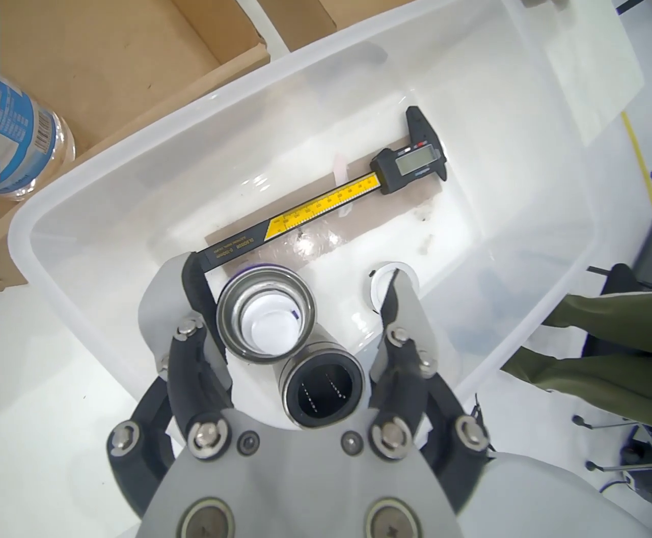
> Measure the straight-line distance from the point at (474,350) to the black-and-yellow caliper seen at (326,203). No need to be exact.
15 centimeters
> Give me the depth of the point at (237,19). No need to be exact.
13 centimeters
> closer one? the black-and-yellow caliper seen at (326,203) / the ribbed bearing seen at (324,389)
the ribbed bearing
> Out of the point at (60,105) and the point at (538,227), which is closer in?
the point at (60,105)
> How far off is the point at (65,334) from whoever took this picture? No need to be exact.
16 centimeters
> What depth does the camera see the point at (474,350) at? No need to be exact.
15 centimeters
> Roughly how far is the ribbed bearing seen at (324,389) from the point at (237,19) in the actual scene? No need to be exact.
22 centimeters
